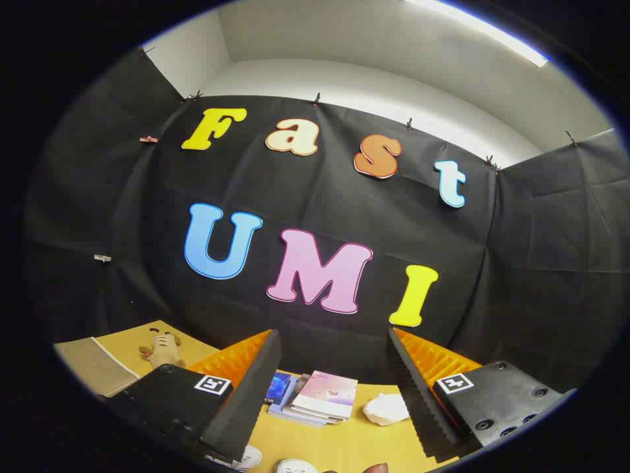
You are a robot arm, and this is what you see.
line length the surface at 509,292 to the surface at 369,207: 0.76 m.
less depth (the surface at 436,127 vs the surface at 369,207): The surface at 369,207.
camera-to-surface at 509,292 distance: 0.60 m.
the surface at 331,291 depth estimate: 0.77 m.
depth reading for the surface at 503,138: 0.96 m.
real distance the surface at 331,291 to the surface at 357,208: 0.38 m.
the surface at 357,208 distance to camera: 0.82 m.
the surface at 298,157 to the surface at 503,138 dist: 1.53 m.
